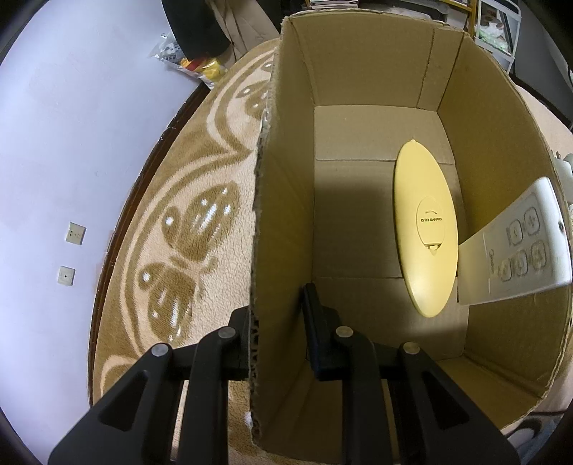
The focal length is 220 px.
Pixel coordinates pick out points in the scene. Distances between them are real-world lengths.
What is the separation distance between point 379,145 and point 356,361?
0.583 feet

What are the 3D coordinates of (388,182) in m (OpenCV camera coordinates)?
(0.088, -0.042, 0.165)

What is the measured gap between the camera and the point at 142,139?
0.818 m

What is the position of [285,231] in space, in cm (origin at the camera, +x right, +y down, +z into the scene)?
(0.1, -0.1, 9.9)

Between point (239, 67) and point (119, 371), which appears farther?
point (239, 67)

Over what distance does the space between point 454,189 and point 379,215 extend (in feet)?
0.264

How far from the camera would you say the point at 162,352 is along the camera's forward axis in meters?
0.061

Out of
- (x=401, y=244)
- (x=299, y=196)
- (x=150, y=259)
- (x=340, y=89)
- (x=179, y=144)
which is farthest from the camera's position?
(x=179, y=144)

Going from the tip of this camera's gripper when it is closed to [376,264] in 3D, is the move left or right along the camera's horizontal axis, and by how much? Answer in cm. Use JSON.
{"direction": "right", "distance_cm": 7.0}

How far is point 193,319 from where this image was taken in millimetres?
196

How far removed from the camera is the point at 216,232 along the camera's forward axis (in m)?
0.215

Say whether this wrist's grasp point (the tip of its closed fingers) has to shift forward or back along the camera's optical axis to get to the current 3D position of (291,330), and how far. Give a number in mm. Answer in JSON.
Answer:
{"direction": "back", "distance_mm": 26}

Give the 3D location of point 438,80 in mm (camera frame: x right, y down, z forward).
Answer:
(140, -138, 124)

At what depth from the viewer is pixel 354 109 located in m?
0.188

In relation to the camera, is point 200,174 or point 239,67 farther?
point 239,67

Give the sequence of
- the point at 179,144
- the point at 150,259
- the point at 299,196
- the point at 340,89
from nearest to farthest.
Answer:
the point at 299,196, the point at 340,89, the point at 150,259, the point at 179,144

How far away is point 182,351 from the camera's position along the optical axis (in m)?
0.068

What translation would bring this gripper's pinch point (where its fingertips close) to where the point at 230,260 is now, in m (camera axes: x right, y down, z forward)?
(-0.049, -0.010, 0.069)

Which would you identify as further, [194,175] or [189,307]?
[194,175]

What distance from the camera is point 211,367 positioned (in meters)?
0.057

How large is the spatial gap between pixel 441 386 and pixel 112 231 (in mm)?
1180

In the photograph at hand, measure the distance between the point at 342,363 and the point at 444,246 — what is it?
128 mm

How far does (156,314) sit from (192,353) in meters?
0.192

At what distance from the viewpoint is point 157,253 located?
24.0cm

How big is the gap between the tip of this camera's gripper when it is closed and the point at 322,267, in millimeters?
47

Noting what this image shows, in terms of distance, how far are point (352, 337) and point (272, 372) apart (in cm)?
3.5

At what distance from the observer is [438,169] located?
15.0 cm
